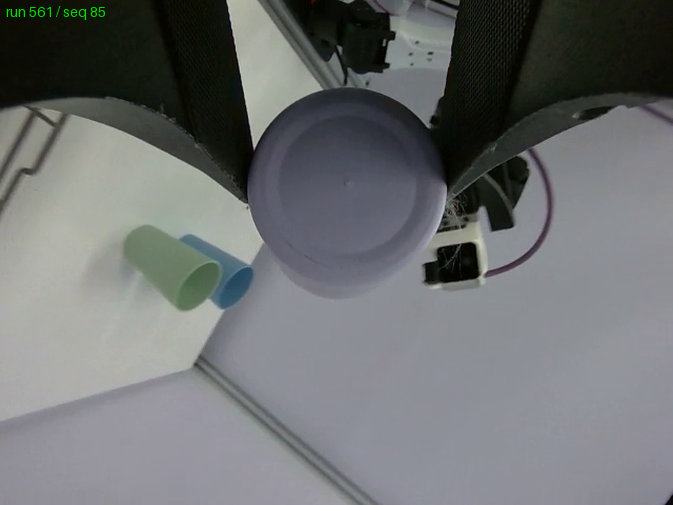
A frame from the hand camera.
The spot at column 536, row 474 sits 79.3 cm from the camera.
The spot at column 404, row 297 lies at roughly 90.3 cm from the camera.
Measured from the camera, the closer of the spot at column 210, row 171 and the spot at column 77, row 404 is the spot at column 210, row 171.
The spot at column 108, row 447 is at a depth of 66.4 cm.
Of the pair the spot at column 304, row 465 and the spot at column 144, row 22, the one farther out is the spot at column 304, row 465.
